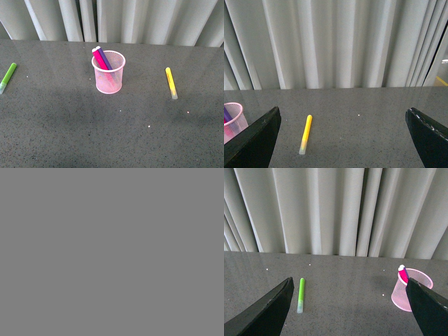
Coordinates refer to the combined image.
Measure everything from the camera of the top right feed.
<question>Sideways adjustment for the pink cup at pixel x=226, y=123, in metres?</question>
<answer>Left 0.238 metres</answer>
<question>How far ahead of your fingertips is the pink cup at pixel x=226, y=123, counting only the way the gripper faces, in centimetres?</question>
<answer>16.7 centimetres</answer>
